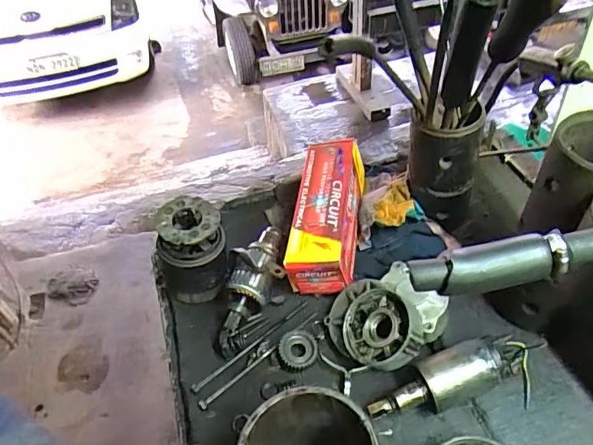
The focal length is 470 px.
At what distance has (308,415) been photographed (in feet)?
1.37

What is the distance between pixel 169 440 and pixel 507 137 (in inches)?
44.80

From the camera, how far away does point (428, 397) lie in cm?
45.7

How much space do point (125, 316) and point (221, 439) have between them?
116.4 cm

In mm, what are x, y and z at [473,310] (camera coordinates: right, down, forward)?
(206, 102, 545)

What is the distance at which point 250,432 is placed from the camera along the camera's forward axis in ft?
1.22

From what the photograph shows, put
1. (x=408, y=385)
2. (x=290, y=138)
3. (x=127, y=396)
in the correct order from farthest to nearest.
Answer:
1. (x=290, y=138)
2. (x=127, y=396)
3. (x=408, y=385)

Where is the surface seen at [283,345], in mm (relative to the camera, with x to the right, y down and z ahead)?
(-14, 134, 518)

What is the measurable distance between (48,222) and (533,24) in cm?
240.2

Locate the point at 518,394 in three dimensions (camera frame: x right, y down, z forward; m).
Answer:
(0.223, 0.173, 0.470)

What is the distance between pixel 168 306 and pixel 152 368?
89.9cm

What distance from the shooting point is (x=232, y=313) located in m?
0.54

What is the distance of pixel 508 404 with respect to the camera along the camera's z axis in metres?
0.47

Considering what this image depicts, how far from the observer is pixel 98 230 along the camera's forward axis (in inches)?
86.87

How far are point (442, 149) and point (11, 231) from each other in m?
2.28

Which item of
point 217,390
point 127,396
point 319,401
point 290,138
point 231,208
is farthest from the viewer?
point 290,138

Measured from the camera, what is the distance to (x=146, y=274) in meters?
1.65

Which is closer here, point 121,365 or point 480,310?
point 480,310

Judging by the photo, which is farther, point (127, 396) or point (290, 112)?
point (290, 112)

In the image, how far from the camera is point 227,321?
0.54 m

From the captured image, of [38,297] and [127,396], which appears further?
[38,297]

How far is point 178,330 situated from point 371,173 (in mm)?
348

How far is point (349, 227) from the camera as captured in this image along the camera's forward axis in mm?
570
